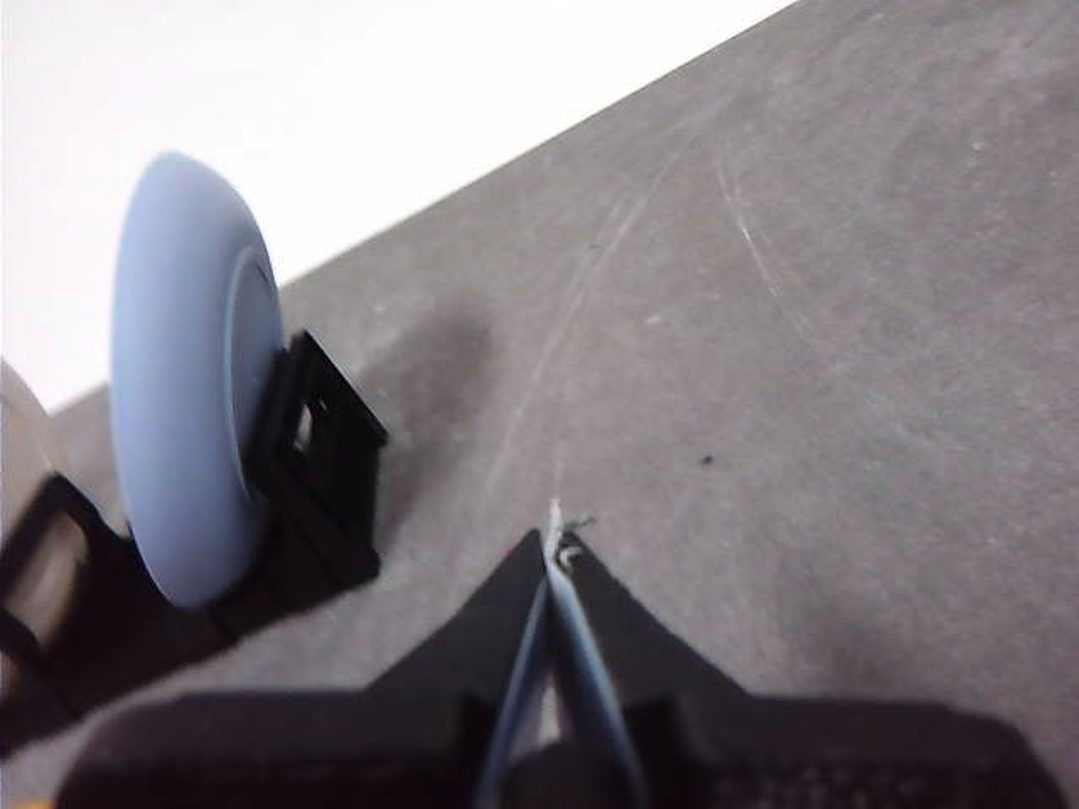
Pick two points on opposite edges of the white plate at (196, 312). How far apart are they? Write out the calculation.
Actual size ~ 18.2 cm
Edges: (185, 606), (205, 168)
Size in pixels = sqrt((205 - 185)**2 + (606 - 168)**2) = 438 px
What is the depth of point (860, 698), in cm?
21.2
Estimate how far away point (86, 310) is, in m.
0.772
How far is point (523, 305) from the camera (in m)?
0.497
